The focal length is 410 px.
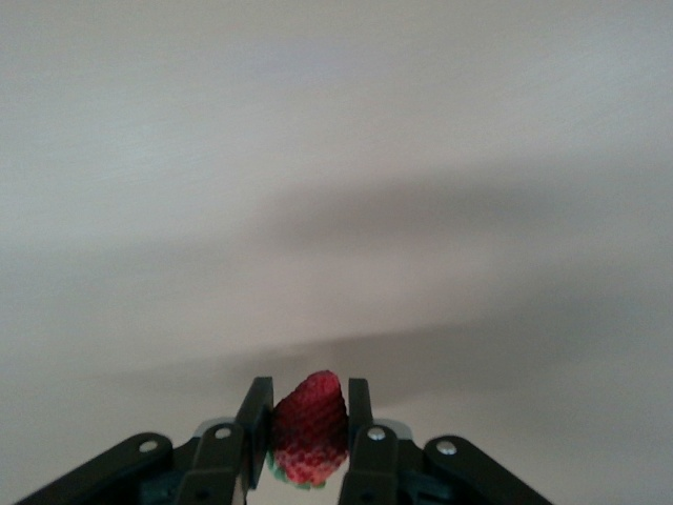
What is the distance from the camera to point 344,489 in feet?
0.288

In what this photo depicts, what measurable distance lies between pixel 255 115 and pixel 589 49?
0.480ft

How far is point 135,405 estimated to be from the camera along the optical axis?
0.208 m

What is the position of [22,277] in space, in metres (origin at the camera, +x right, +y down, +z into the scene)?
(-0.153, 0.011, 0.195)

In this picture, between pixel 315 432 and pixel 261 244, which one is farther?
pixel 261 244

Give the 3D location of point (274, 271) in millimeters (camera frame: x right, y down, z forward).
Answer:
(-30, 8, 194)

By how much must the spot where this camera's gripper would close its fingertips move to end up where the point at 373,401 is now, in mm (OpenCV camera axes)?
(28, 15, 43)

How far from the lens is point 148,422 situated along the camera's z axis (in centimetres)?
21.0

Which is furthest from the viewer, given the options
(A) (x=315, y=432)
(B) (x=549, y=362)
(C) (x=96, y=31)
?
(B) (x=549, y=362)

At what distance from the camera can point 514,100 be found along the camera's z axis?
17.7 centimetres

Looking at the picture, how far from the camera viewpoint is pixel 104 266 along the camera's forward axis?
0.636ft

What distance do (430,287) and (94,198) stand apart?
0.534 feet

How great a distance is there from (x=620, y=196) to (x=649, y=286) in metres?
0.047

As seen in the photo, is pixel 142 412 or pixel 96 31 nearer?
pixel 96 31

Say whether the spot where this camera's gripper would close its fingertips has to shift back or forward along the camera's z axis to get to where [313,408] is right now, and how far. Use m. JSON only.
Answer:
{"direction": "back", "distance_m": 0.024}

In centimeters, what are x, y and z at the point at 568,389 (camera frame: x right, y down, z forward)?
(11.6, 6.9, 20.4)

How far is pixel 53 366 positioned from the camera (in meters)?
0.204

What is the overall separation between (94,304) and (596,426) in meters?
0.261

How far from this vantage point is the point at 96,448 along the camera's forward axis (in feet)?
0.701

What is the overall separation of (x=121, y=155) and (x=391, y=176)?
12.3 cm

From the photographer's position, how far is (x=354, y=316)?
0.648 ft

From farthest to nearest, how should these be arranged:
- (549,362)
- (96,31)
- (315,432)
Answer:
(549,362)
(96,31)
(315,432)

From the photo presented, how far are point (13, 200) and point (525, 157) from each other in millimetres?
236

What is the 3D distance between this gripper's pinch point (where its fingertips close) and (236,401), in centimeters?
6.2

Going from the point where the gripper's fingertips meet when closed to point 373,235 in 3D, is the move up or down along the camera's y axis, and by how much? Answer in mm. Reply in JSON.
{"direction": "up", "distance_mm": 69}

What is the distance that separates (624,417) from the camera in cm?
20.7

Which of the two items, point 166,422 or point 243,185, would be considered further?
point 166,422
